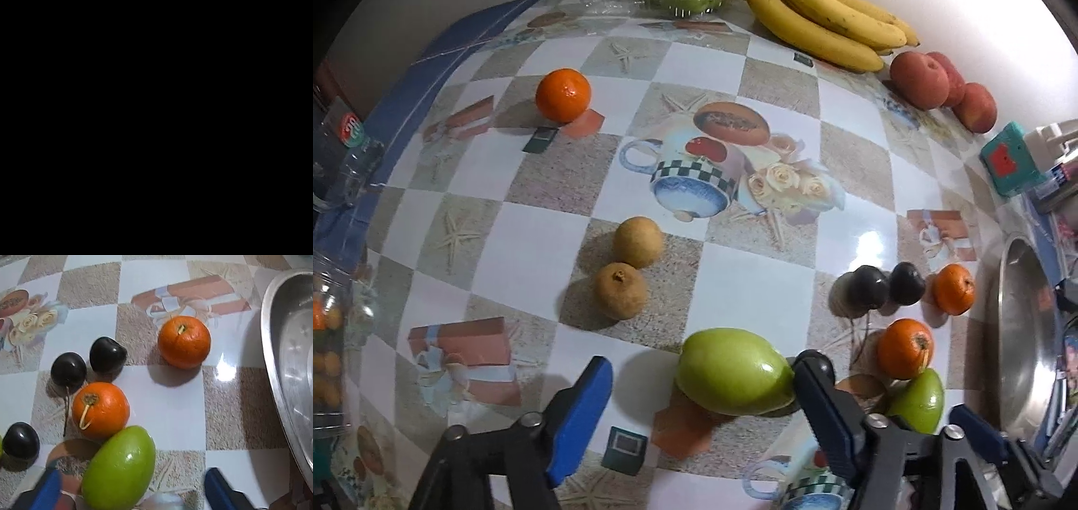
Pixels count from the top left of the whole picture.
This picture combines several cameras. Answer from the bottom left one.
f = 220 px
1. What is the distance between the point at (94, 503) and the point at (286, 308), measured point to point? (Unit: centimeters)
Looks like 21.1 cm.
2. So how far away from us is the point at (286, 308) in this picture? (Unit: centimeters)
Approximately 16.4 cm.
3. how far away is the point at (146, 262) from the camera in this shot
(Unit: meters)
About 0.201 m from the camera.
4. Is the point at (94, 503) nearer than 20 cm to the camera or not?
yes
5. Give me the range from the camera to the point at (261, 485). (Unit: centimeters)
Around 12.6 cm.
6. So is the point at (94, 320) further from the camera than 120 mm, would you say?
yes
